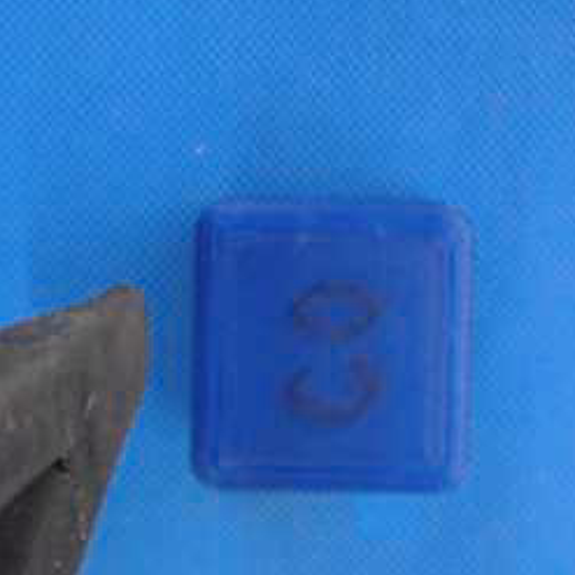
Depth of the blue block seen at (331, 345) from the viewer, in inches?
7.9 in
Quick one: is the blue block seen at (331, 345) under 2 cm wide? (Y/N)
N
